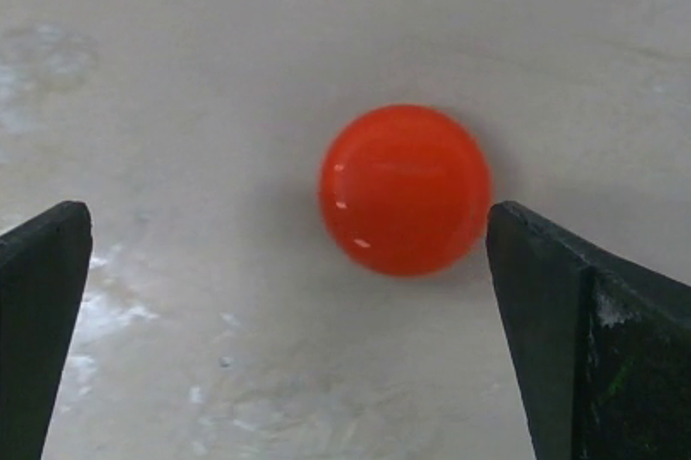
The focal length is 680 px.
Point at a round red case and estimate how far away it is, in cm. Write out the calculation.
Location: (405, 187)
Endpoints: (319, 190), (492, 190)
Size in pixels = 492 - 319 = 173 px
Real size ≈ 4.8 cm
Distance = focal length × real size / size in pixels = 680 × 4.8 / 173 = 18.9 cm
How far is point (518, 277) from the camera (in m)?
0.13
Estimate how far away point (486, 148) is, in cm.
20.3
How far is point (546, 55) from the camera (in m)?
0.20
